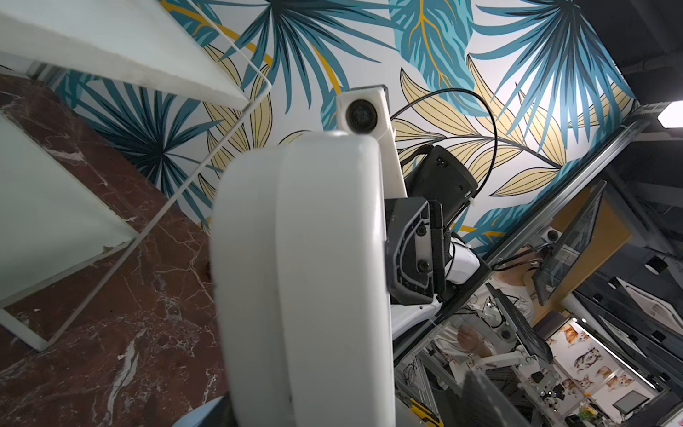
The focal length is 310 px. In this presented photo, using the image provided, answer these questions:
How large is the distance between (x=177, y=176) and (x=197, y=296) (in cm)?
32.1

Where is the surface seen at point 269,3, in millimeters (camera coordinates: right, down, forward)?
(-154, -428, 676)

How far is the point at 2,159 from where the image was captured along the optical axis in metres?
0.273

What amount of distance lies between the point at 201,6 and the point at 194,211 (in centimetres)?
43.1

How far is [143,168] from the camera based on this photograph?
764mm

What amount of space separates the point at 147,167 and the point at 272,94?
0.340 metres

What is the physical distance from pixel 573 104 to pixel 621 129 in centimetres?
13.5

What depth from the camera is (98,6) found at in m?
0.148

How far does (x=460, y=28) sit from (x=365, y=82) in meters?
0.237

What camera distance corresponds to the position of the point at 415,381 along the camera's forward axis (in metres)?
1.024

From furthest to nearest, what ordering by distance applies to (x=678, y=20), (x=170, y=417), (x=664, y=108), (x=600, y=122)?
(x=678, y=20) → (x=600, y=122) → (x=664, y=108) → (x=170, y=417)

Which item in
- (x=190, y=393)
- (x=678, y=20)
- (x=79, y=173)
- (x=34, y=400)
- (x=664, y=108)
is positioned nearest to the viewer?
(x=34, y=400)

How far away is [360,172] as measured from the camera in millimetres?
73

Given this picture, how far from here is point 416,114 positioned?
71.1 cm

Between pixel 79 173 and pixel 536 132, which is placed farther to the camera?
pixel 536 132

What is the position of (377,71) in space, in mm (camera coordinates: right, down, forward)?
(85, -303, 695)

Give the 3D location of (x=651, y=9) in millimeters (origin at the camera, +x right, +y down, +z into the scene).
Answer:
(1893, -1163, 1746)

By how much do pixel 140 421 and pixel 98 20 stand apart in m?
0.400

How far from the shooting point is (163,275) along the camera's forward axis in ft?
1.809

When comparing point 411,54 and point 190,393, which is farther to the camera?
point 411,54

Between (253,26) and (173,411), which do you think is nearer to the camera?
(173,411)

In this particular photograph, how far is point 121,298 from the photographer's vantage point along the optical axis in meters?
0.464

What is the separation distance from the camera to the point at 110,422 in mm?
350
